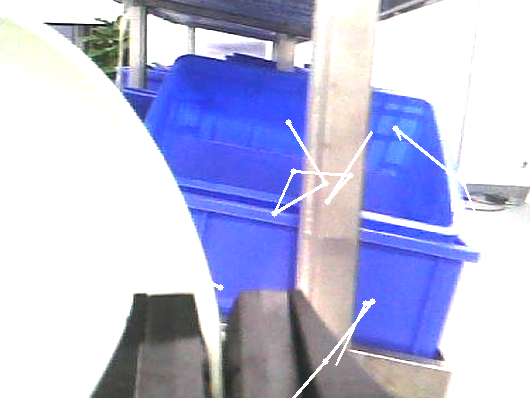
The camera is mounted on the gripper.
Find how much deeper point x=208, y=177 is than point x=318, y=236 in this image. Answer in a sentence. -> The depth of point x=208, y=177 exceeds that of point x=318, y=236 by 21.8 centimeters.
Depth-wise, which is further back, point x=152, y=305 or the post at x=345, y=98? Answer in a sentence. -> When point x=152, y=305 and the post at x=345, y=98 are compared by camera distance, the farther is the post at x=345, y=98.
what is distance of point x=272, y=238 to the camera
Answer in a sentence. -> In camera coordinates, point x=272, y=238 has a depth of 76.5 centimeters.
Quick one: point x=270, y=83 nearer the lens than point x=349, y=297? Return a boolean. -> false
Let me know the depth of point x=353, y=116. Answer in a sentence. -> Point x=353, y=116 has a depth from the camera of 66.7 centimeters.
